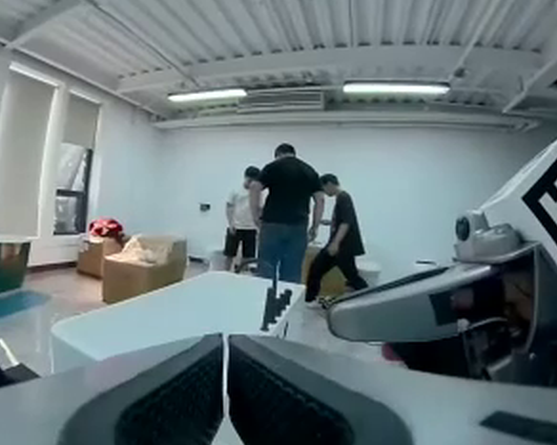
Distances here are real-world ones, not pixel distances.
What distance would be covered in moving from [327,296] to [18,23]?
16.252 ft

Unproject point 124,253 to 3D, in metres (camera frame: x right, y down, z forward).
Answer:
(-1.633, 0.355, 2.809)

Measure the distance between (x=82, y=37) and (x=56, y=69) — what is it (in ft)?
2.705

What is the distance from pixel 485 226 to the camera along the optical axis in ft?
0.664

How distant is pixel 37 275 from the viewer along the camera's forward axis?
2.840 metres

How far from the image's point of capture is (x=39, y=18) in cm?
181.5

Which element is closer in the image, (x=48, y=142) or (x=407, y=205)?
(x=48, y=142)

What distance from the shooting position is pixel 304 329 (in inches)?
109.07

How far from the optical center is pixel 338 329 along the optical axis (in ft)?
0.604

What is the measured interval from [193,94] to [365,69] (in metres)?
2.286

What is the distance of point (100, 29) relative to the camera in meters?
2.341

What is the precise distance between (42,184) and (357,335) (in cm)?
424.9

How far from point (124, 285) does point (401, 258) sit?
372.1 centimetres

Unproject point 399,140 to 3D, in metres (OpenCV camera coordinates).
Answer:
(1.884, -1.221, 4.261)

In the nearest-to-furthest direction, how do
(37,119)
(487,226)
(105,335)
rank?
(487,226), (105,335), (37,119)

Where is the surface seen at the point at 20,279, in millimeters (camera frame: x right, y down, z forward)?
(-2737, 696, 2338)

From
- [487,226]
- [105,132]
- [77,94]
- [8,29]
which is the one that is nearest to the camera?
[487,226]

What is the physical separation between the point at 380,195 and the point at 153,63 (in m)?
3.767

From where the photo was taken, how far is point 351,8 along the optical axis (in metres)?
2.199

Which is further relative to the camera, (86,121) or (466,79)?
(86,121)

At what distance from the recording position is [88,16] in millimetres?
2076

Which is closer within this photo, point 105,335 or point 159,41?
point 105,335

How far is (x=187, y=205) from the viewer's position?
4944 mm
